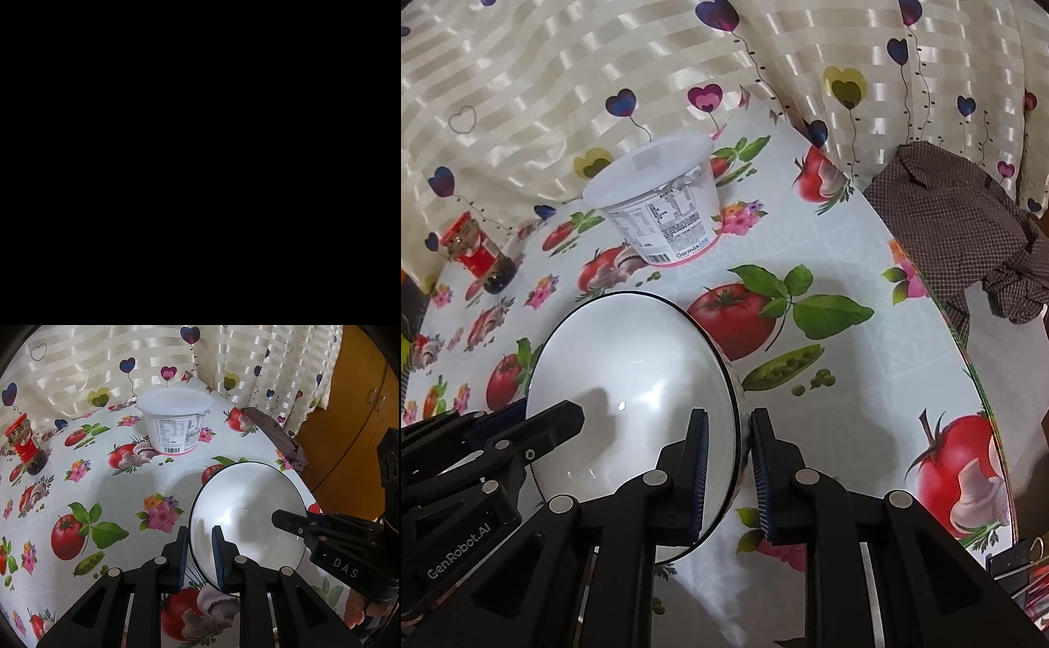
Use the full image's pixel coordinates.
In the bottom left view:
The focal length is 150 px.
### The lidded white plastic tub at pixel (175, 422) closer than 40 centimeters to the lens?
yes

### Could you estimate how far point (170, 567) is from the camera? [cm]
About 7.5 centimeters.

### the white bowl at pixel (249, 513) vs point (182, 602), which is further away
The white bowl at pixel (249, 513), by depth.

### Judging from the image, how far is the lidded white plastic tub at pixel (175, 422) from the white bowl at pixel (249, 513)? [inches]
It's about 5.9 inches.

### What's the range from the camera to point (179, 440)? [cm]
22.1 centimeters, roughly.

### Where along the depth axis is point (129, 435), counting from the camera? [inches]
Close to 10.7 inches.

